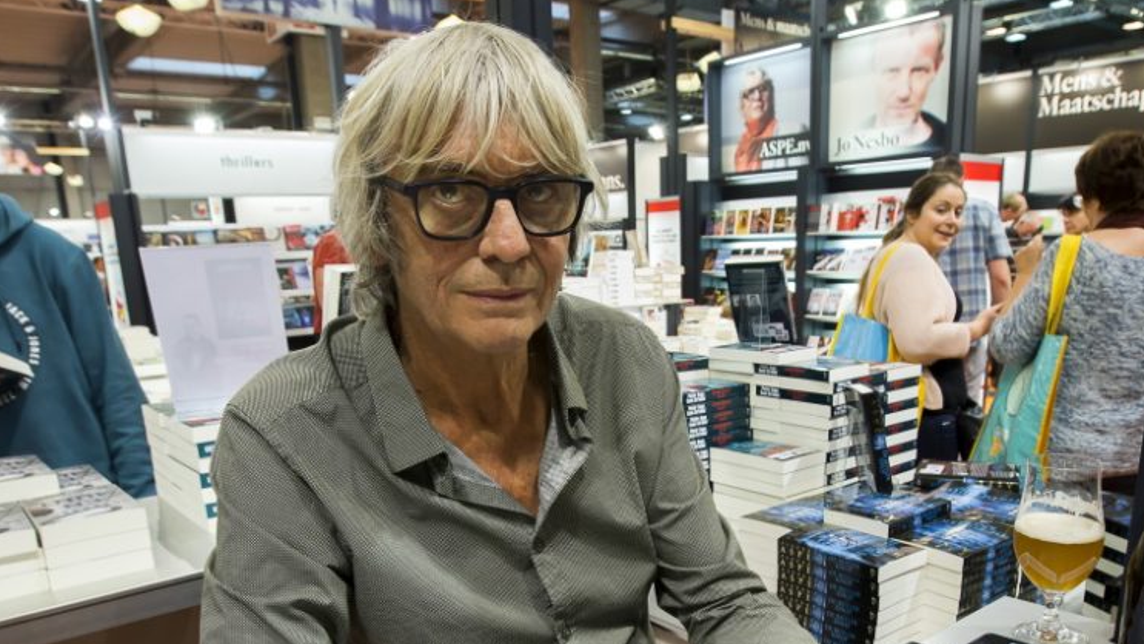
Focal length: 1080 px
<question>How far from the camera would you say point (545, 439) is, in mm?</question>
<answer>952 millimetres</answer>
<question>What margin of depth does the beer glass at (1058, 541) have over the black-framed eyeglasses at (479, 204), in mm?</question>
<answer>140 millimetres</answer>
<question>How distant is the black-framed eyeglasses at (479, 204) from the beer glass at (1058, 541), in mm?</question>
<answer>578 millimetres</answer>
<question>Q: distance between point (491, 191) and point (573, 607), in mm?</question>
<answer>341 millimetres</answer>
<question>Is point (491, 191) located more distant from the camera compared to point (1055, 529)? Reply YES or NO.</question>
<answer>NO</answer>
